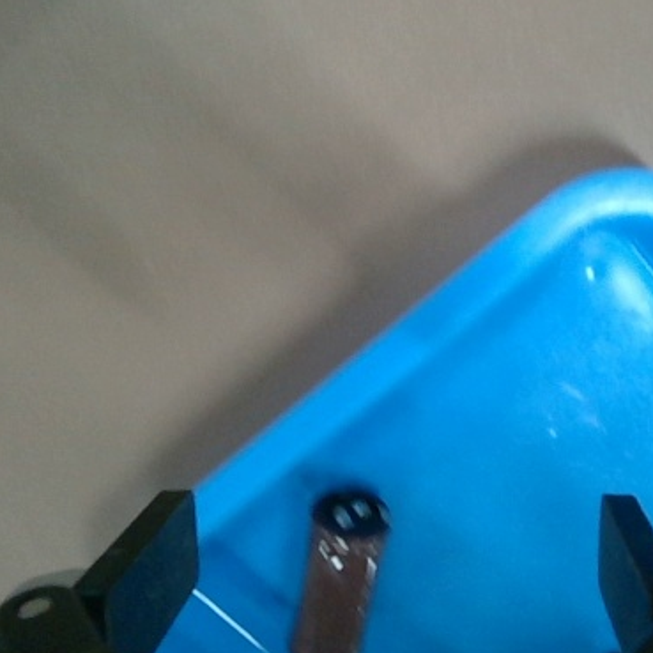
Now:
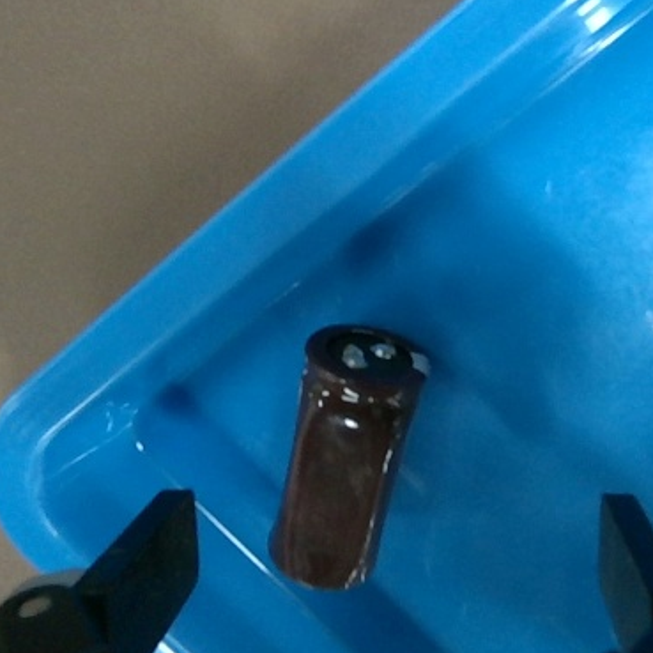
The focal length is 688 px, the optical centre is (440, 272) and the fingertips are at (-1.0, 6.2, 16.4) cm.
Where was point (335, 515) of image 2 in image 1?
[335, 624]
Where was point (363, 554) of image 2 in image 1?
[356, 648]
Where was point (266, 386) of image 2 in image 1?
[278, 537]
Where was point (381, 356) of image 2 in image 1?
[360, 514]
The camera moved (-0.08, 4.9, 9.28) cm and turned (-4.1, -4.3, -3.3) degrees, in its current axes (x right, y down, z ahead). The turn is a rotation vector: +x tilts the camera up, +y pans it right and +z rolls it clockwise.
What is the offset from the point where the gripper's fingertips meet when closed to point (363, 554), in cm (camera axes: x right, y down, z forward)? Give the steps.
Match in image 1: (356, 648)
Lens distortion: small, but the parallax is too slight for a reliable depth
Depth by eye ≈ 16.8 cm
Right of the camera = (x - centre x) * depth / focal length = (363 - 440) * 16.8 / 688 = -1.9 cm
Down from the camera = (y - centre y) * depth / focal length = (554 - 272) * 16.8 / 688 = 6.9 cm
Offset = (right, down, depth) - fingertips = (-1.9, 6.9, 16.8) - (-1.0, 6.2, 16.4) = (-0.9, 0.7, 0.4) cm
Between the fingers? yes
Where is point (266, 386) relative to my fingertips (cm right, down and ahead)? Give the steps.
Match in image 1: (278, 537)
Lens distortion: small
With the camera's turn undone = (278, 537) rotated by (4.1, 4.3, 3.3) degrees = (322, 471)
Shift in y = 471 - 386 = 85 px
Pixels from centre = 471 - 272 = 199 px
Depth = (focal length * move down - pixels from centre * move ahead) / shift = (688 * 4.9 - 199 * 9.28) / 85 = (3371.2 - 1846.72) / 85 = 1524.48 / 85 = 17.9 cm
Right of the camera = (x - centre x) * depth / focal length = (266 - 440) * 17.9 / 688 = -4.5 cm
Down from the camera = (y - centre y) * depth / focal length = (386 - 272) * 17.9 / 688 = 3.0 cm
Offset = (right, down, depth) - fingertips = (-4.5, 3.0, 17.9) - (-1.0, 6.2, 16.4) = (-3.5, -3.2, 1.5) cm
Between the fingers? no
